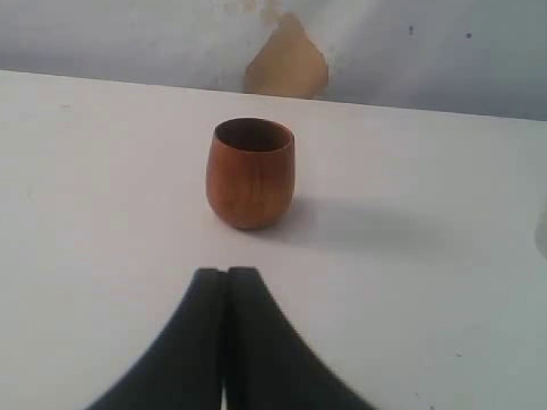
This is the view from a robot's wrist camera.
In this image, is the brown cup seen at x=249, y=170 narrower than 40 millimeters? Nope
